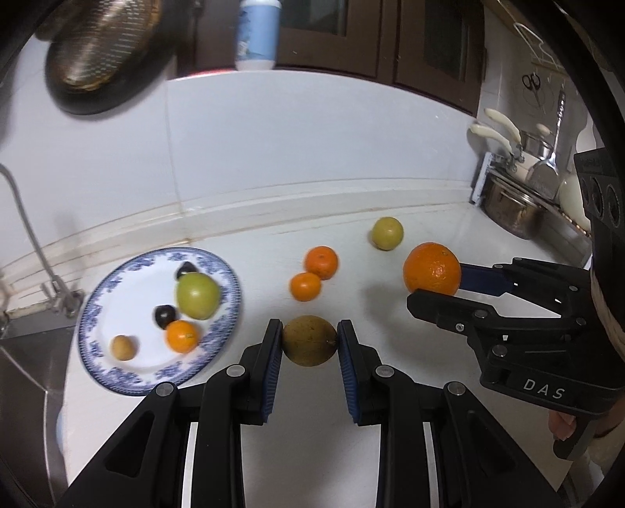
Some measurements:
In the actual world, pixel 203,292 is how far from pixel 438,130, in m? Answer: 0.529
Find how much deeper pixel 453,161 is than pixel 474,267 in this image. Report lengths in m. Answer: 0.336
Depth reading at pixel 203,292, in m? Answer: 0.213
Say whether pixel 438,130 is located less than 0.7 meters from the camera that shot this. Answer yes or no. Answer: yes
